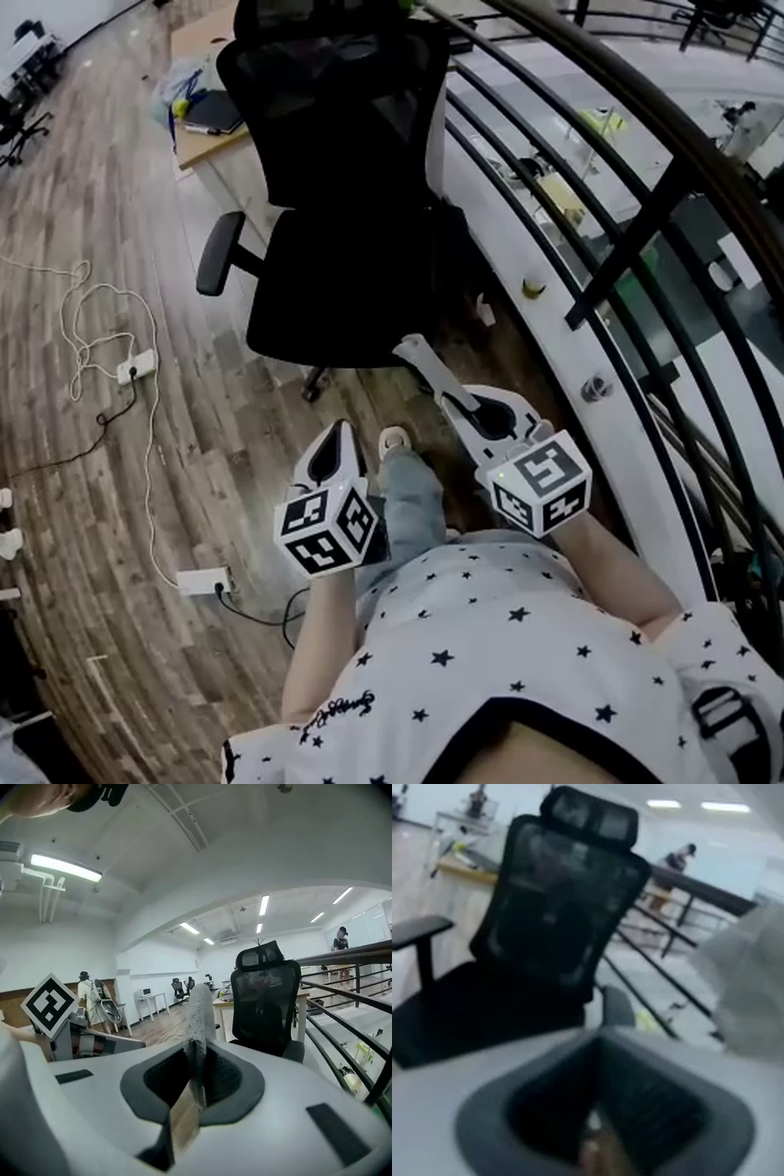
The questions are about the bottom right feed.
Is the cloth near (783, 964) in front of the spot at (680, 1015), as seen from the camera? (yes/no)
Yes
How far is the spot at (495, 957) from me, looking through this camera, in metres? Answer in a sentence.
Along the camera's viewing axis, the spot at (495, 957) is 0.863 m out.
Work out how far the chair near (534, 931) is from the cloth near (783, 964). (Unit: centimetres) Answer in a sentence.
The vector from the chair near (534, 931) to the cloth near (783, 964) has a length of 76.3 cm.
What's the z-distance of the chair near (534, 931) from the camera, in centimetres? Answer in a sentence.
From the lens, the chair near (534, 931) is about 82.1 cm away.
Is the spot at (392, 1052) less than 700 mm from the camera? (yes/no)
Yes
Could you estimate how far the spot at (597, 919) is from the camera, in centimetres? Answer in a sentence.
From where the picture was taken, the spot at (597, 919) is about 80.5 cm away.
